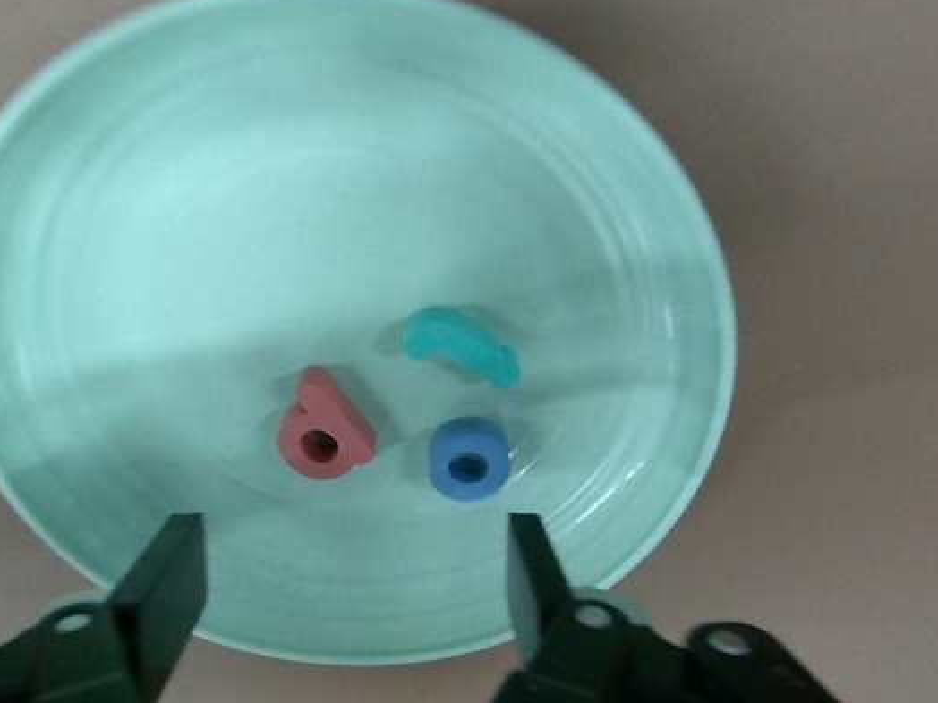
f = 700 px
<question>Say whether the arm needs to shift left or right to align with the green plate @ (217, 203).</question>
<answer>left</answer>
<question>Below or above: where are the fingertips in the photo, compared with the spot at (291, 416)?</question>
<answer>below</answer>
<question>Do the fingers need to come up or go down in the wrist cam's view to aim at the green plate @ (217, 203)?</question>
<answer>up</answer>
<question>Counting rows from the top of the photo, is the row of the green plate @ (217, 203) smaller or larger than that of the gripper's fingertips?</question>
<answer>smaller</answer>
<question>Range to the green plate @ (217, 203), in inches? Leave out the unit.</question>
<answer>6.9</answer>
